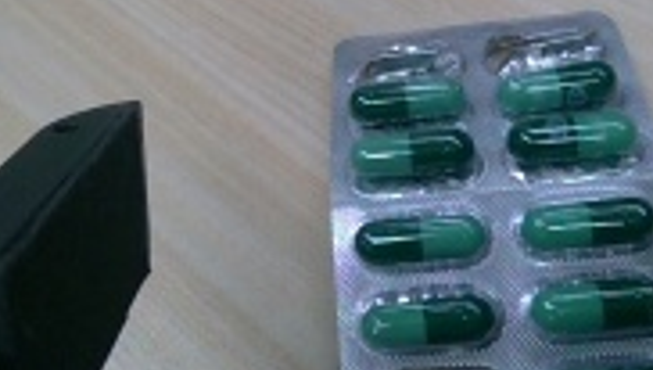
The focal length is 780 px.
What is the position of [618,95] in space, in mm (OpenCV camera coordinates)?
(54, -16, 140)

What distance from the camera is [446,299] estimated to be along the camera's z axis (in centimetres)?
12.5

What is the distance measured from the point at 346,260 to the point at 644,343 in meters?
0.05

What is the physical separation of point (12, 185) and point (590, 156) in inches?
3.62

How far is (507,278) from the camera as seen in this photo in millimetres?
127

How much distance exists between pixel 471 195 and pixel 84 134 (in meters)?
0.07

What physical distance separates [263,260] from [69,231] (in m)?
0.07

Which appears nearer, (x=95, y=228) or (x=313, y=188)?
(x=95, y=228)

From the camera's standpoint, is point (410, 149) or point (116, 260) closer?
point (116, 260)

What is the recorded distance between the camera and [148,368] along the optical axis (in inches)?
5.56

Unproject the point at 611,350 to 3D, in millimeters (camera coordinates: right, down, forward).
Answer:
(44, 25, 124)

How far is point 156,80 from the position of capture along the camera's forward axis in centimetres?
16.7

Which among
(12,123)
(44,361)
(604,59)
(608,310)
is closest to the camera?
(44,361)

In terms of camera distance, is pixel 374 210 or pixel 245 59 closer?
pixel 374 210

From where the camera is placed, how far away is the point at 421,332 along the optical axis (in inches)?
4.91

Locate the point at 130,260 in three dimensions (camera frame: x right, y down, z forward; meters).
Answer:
(-0.023, 0.009, 0.095)

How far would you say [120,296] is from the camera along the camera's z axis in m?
0.09

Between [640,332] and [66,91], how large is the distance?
0.12m

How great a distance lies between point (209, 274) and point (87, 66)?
58 millimetres

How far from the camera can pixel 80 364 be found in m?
0.08

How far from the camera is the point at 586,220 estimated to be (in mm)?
123

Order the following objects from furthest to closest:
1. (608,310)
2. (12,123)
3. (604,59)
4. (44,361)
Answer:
(12,123) → (604,59) → (608,310) → (44,361)

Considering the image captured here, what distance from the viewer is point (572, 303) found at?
0.12 meters
